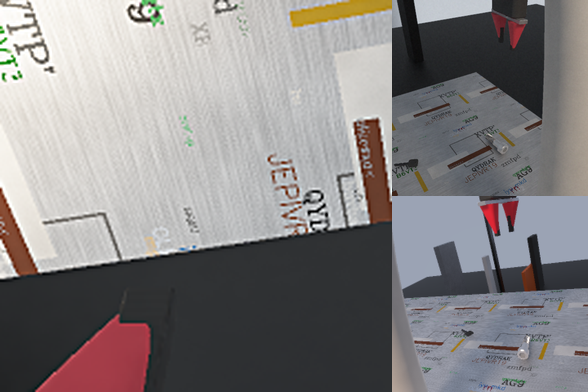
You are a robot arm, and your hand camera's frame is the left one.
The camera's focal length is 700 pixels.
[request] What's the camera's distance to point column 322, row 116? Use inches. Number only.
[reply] 15.1
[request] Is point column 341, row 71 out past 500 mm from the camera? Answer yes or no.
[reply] no
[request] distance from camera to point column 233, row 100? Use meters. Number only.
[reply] 0.385
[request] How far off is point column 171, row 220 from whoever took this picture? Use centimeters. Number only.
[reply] 43.2
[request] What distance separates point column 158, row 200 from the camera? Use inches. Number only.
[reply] 16.8
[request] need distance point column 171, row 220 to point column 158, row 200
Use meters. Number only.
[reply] 0.016
